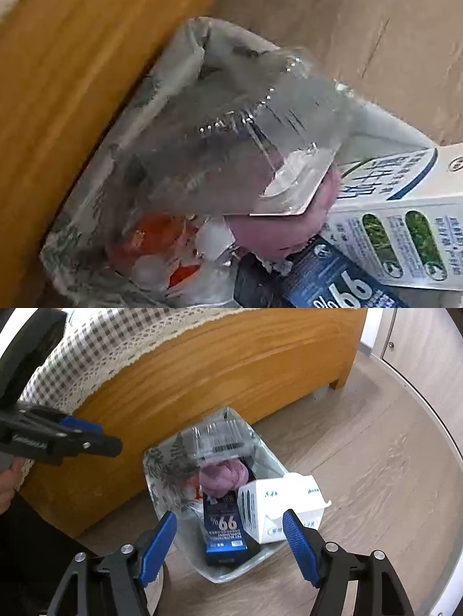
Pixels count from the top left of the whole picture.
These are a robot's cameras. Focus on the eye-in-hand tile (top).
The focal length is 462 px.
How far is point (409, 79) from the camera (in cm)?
52.2
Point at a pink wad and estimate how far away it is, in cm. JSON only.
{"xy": [303, 224], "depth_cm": 28.9}
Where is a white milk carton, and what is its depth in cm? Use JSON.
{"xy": [445, 217], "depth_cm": 23.4}
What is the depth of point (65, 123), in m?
0.202
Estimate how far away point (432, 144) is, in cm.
30.1
